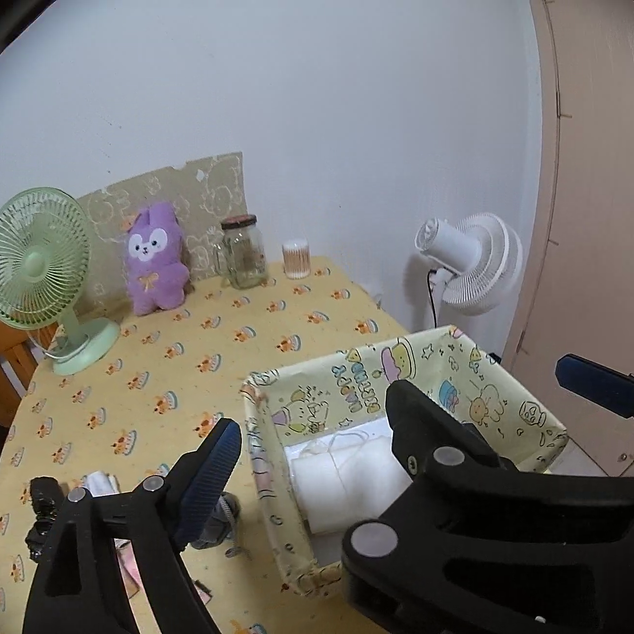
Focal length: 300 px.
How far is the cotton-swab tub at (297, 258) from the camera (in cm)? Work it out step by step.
Physical span ≈ 8.1 cm
Edge pixels: (294, 240), (298, 278)
Span in the image = √((298 − 294)² + (278 − 240)²) = 38 px
Depth = focal length × physical span / span in the image = 300 × 8.1 / 38 = 63.9 cm
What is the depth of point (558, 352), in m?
1.024
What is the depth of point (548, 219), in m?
0.888
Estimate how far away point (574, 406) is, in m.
0.986
